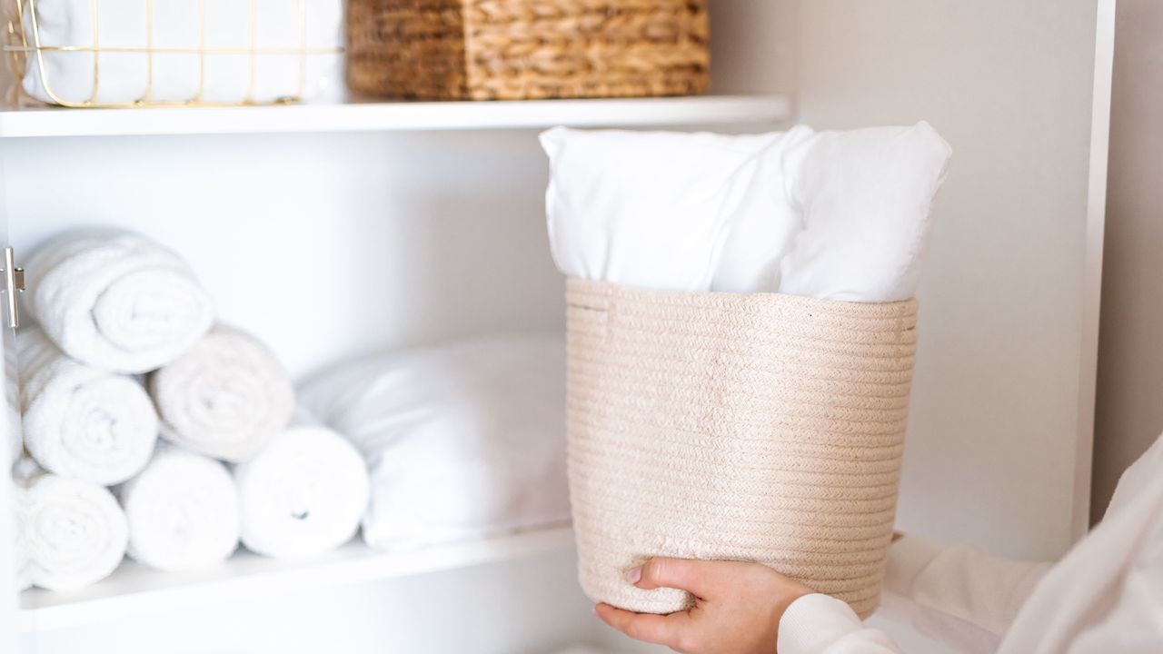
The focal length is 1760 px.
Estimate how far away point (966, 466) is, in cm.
144.0
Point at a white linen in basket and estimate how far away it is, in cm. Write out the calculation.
Pixel: (747, 210)
Endpoints: (548, 206), (929, 213)
Apparent span = sqrt((929 - 548)^2 + (213 - 206)^2) = 381 px
Real span: about 28.1 cm
Depth = focal length * real span / apparent span = 1760 * 28.1 / 381 = 129.8 cm
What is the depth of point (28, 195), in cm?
163.4
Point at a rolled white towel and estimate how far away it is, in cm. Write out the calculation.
Pixel: (116, 301)
Endpoints: (28, 268), (207, 328)
Apparent span = sqrt((207 - 28)^2 + (328 - 268)^2) = 189 px
Real span: about 15.4 cm
Depth = focal length * real span / apparent span = 1760 * 15.4 / 189 = 143.4 cm
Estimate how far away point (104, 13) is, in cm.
139.8
